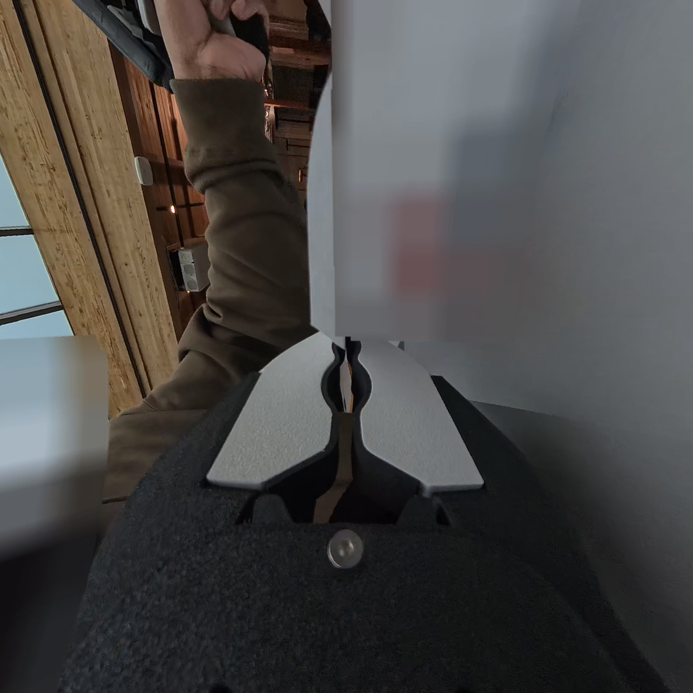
Estimate depth: point (367, 486). In centimeters, please. Answer: 7.3
Going by depth from the camera, is point (534, 269) the nearer one relative to point (3, 327)? Answer: Yes
is the camera less than 140 centimetres away from point (28, 212) Answer: No
Can you tell me which is farther away, point (369, 392) or point (281, 462)? Answer: point (369, 392)
Quick sanity check: point (186, 317) more than 300 centimetres out from the camera? Answer: Yes
Please estimate how far point (367, 486) lies from point (3, 327). In centimeters, please. Answer: 462.9
